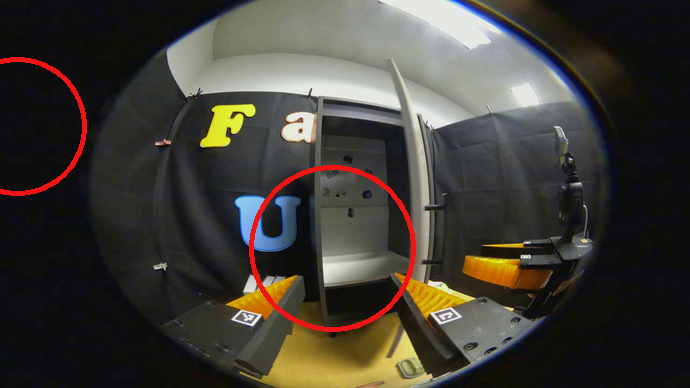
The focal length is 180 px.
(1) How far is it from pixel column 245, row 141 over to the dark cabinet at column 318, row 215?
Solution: 68.1 centimeters
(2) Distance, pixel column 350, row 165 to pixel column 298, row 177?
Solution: 27.9 centimeters
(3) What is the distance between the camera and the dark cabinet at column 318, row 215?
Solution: 44.6 centimeters
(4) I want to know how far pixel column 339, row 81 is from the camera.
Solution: 109.3 centimeters
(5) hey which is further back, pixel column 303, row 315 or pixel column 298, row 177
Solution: pixel column 298, row 177
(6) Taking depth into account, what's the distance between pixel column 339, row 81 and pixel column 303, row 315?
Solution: 175.3 centimeters
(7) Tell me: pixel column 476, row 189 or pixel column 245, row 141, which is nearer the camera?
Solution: pixel column 245, row 141
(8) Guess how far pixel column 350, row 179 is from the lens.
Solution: 80.4 centimeters
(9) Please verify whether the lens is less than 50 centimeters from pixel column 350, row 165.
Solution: no
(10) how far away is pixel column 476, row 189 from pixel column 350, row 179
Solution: 100.4 centimeters
